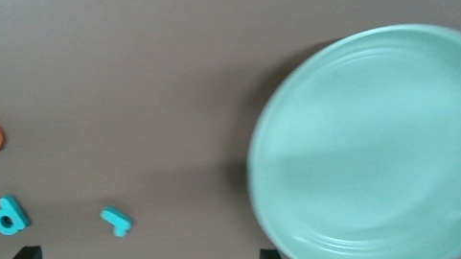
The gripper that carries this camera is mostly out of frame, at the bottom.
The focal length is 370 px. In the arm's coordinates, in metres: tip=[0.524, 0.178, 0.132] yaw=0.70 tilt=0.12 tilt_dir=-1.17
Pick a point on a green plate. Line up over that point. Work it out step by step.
Green plate: at (366, 150)
Going straight down, the gripper lands at: (169, 157)
Error right in the image ≈ 0.153 m
Error up in the image ≈ 0.007 m
Image right, in the arm's axes = (cos(yaw), sin(yaw)) = (cos(0.70), sin(0.70)) = (0.765, 0.644)
Image up, in the arm's axes = (-sin(yaw), cos(yaw)) = (-0.644, 0.765)
Move = error right × image right + error up × image up = 0.153 × (0.765, 0.644) + 0.007 × (-0.644, 0.765) = (0.113, 0.104) m
Target = tip + move = (0.524, 0.178) + (0.113, 0.104) = (0.637, 0.282) m
Length of the move = √(0.113² + 0.104²) = 0.154 m
Lined up already (within 0.02 m)? 0.154 ≥ 0.02, so no
